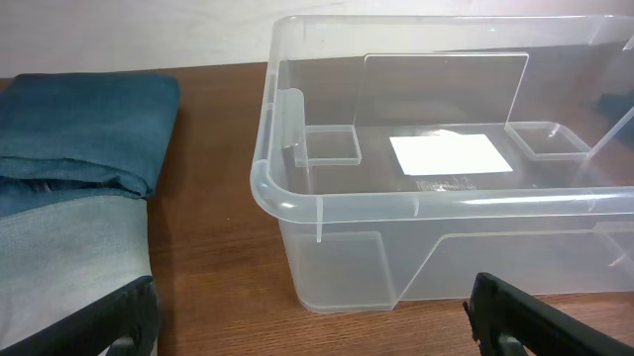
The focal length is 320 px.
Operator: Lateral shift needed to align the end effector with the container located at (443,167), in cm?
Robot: right: 14.1
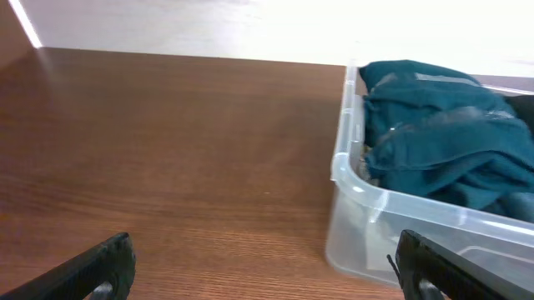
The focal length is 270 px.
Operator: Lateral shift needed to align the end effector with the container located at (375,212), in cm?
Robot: right: 6.8
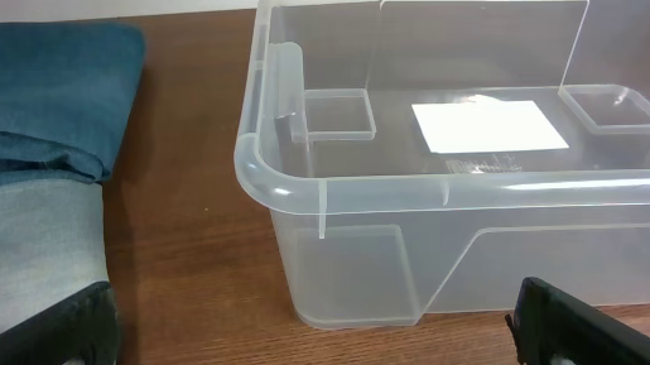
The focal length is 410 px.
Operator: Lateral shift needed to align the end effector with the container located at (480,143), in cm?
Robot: right: 14.1
